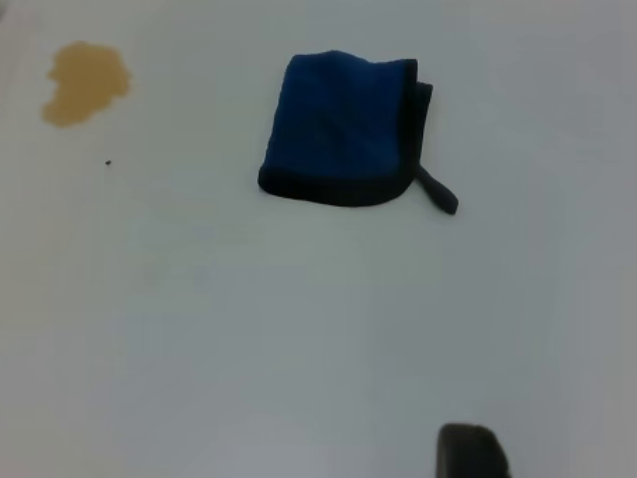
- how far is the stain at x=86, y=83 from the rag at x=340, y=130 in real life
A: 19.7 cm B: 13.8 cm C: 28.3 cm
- A
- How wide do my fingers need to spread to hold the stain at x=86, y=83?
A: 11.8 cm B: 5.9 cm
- B
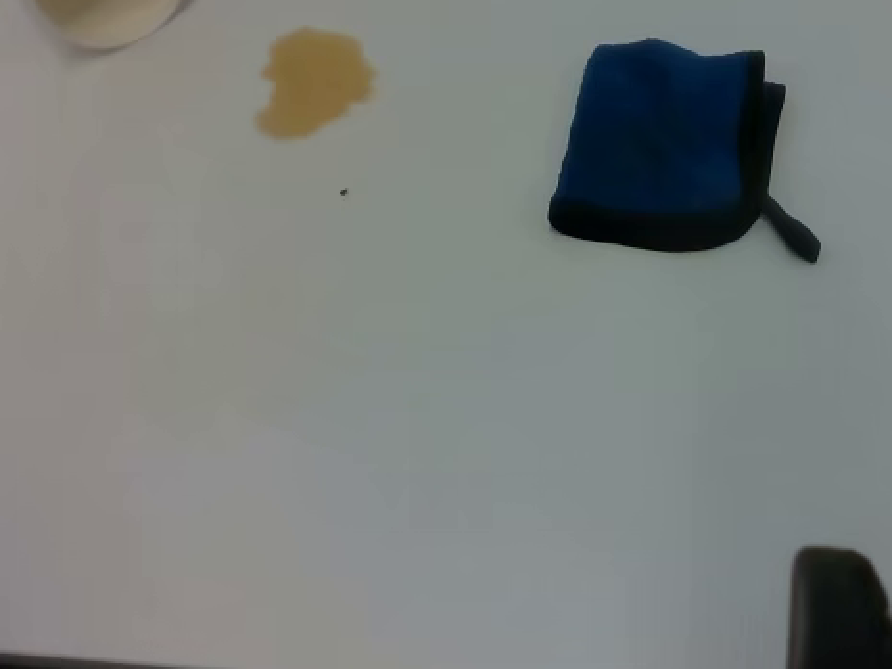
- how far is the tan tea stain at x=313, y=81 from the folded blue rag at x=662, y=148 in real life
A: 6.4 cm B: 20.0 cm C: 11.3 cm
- B
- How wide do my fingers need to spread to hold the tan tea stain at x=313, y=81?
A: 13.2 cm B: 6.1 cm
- B
